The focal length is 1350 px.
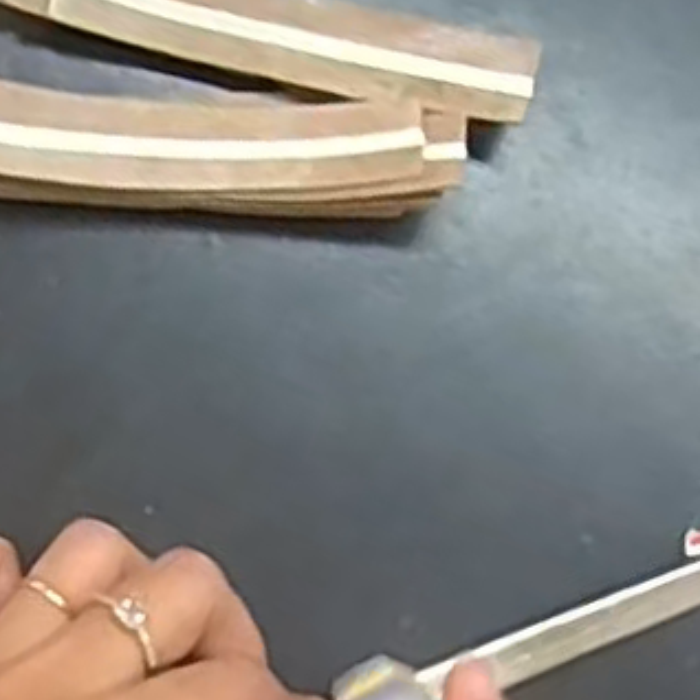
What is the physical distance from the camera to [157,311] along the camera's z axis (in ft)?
1.099

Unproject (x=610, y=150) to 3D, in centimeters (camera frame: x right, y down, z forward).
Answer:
(6.7, -5.1, 35.0)

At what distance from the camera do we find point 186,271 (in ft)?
1.103

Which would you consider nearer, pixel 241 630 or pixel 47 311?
pixel 241 630

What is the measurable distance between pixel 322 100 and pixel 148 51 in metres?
0.047

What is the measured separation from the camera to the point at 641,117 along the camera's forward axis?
1.152 feet

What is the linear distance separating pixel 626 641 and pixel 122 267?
152 millimetres

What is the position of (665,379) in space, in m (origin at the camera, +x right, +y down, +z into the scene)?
(0.078, 0.007, 0.343)

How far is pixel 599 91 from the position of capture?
35.1cm

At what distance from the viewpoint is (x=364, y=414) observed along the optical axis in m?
0.337

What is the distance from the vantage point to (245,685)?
283 mm

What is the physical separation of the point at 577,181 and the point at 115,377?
0.128 metres

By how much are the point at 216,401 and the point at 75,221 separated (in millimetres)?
58

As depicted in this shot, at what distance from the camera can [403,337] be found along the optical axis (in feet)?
1.116

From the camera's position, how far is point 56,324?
33.3cm

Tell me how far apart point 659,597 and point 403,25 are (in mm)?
154

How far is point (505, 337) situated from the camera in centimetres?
34.3

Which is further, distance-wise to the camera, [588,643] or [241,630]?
[588,643]

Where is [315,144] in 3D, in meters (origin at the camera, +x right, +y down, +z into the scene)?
(-0.008, -0.050, 0.328)

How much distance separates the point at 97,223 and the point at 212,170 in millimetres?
33
